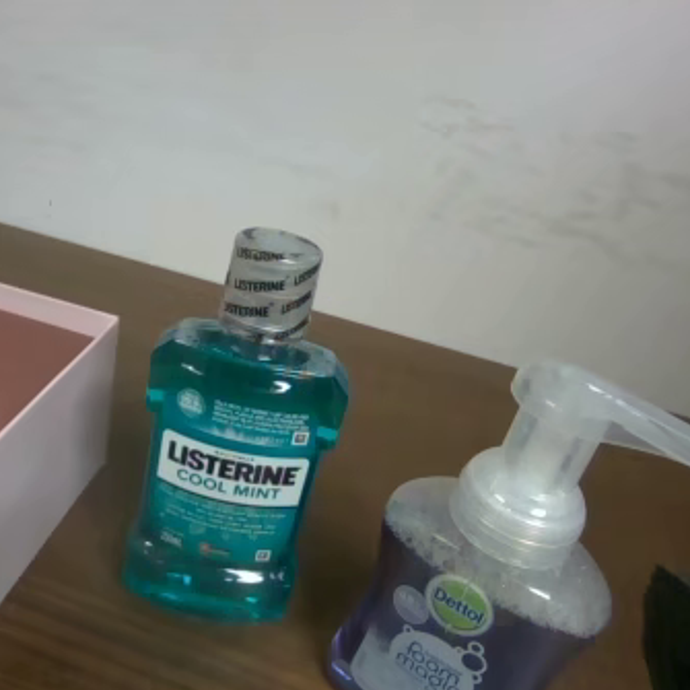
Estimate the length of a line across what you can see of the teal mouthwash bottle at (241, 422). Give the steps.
Real size: about 7.3 cm
Opposite edges: (146, 398), (332, 445)
Size in the image = sqrt((332 - 146)^2 + (445 - 398)^2) = 192 px
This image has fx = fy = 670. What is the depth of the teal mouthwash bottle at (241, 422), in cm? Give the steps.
Depth = focal length * real size / size in the image = 670 * 7.3 / 192 = 25.5 cm
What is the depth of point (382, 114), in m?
0.544
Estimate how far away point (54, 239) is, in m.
0.650
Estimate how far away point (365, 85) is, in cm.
53.7
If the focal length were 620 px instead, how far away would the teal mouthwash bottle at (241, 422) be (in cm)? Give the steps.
Depth = focal length * real size / size in the image = 620 * 7.3 / 192 = 23.6 cm
